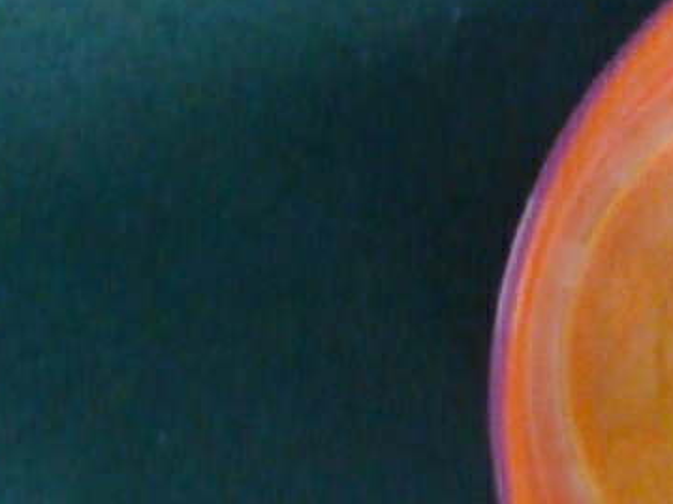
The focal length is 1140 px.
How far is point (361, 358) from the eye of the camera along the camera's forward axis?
6.85 inches

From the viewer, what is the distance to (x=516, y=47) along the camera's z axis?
17.4 cm

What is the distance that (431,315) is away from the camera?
6.87 inches

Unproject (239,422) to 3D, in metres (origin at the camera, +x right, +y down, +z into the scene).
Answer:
(-0.015, 0.026, 0.173)

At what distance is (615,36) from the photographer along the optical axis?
6.90 inches

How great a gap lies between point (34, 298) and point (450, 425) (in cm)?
6.6

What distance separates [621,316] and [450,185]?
0.102ft

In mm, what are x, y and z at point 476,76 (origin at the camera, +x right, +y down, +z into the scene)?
(21, -27, 174)

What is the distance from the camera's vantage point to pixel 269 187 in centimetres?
17.3

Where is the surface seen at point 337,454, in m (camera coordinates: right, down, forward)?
(0.000, 0.031, 0.174)

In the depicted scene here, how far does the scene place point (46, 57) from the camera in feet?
0.559

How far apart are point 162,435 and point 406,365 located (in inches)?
1.52

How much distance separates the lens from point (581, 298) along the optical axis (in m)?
0.165

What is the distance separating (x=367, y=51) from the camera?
0.173m

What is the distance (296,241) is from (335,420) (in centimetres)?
2.8

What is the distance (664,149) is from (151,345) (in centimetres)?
8.0

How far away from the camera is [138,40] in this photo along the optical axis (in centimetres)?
17.1

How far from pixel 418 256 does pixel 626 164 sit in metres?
0.033
